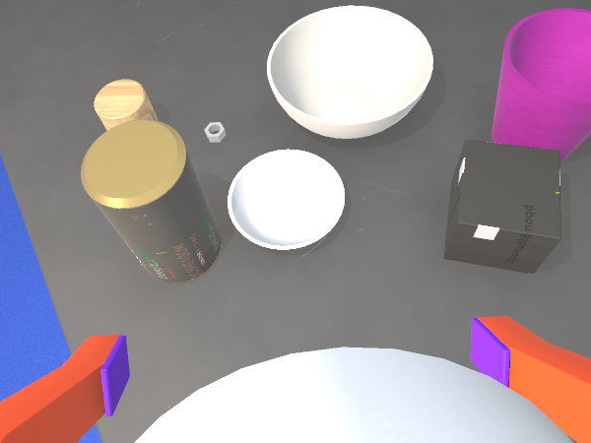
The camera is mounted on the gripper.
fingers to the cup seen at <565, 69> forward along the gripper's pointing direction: 0.277 m.
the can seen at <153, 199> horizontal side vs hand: Left.
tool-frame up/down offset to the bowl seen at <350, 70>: 0.095 m up.
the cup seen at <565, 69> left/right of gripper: Right.
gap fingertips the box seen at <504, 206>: 0.247 m.
